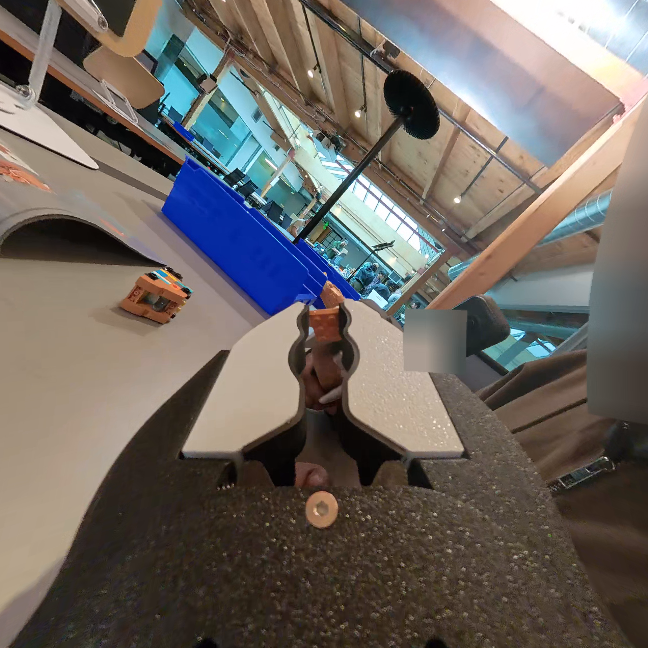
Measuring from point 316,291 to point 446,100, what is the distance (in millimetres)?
4029

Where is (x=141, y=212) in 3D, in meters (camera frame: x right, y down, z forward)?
(-0.275, -0.168, 0.409)

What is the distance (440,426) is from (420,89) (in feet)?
6.28

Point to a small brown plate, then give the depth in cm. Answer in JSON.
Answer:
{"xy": [324, 326], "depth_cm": 14.9}

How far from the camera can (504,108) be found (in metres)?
2.01

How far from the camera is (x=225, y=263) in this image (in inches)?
18.28

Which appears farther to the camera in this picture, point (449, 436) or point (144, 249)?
point (144, 249)

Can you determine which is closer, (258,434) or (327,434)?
(258,434)

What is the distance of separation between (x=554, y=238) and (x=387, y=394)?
3.45 metres

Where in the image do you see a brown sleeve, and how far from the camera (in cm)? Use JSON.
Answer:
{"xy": [561, 403], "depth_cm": 25.5}

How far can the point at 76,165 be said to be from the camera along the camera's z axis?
14.44 inches

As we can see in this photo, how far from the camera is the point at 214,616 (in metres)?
0.04

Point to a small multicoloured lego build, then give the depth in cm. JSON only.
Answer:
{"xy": [154, 293], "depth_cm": 22.0}

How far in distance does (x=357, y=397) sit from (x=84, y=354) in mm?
179

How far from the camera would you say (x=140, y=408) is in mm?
164

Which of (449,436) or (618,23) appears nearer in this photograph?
(449,436)

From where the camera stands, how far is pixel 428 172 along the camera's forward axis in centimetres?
489.5

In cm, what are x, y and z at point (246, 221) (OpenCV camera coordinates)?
(-12.5, -16.5, 43.9)

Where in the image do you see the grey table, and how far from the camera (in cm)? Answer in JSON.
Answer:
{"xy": [70, 350], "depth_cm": 16.0}

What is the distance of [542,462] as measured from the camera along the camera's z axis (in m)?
0.22

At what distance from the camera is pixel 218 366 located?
8.8cm

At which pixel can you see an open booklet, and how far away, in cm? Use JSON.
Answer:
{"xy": [52, 210], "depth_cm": 18.3}
